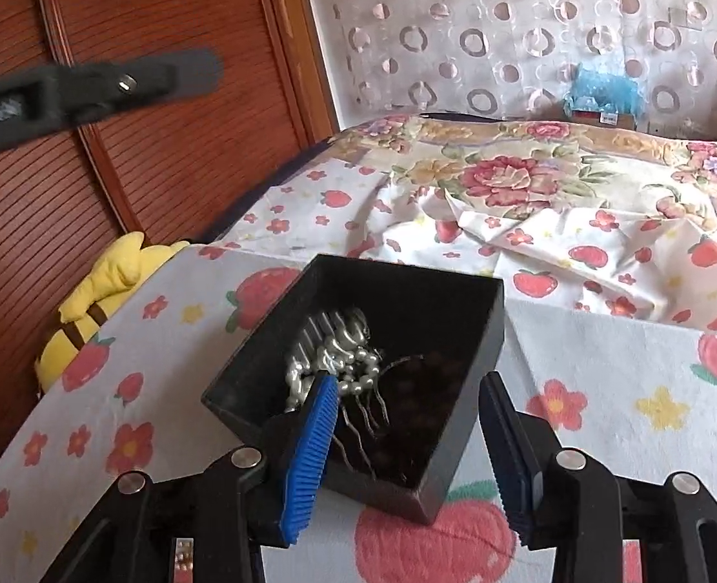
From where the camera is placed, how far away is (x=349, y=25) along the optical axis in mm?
1839

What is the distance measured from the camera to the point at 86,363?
1.149 ft

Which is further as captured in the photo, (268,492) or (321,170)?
(321,170)

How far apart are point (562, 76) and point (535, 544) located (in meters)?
2.033

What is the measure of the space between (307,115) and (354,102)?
39.40 inches

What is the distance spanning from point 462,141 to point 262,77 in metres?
0.677

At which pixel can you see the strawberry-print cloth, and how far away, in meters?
(636,385), 0.189 meters

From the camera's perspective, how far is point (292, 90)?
1.225 meters

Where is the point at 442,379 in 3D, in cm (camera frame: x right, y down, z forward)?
(4.7, 5.1, 21.9)

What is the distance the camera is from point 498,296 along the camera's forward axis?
0.656ft

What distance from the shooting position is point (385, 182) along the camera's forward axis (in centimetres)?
101.7

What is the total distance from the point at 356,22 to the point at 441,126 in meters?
1.092

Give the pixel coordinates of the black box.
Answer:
(475, 330)

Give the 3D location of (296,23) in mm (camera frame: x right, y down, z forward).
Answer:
(-385, -1449, 1801)

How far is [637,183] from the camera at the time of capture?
0.802 metres

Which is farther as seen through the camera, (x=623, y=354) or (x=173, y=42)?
(x=173, y=42)

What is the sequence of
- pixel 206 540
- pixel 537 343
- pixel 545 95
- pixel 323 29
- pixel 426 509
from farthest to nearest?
pixel 323 29 > pixel 545 95 > pixel 537 343 > pixel 426 509 > pixel 206 540

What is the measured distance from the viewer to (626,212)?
2.408ft

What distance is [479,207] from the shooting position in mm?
869
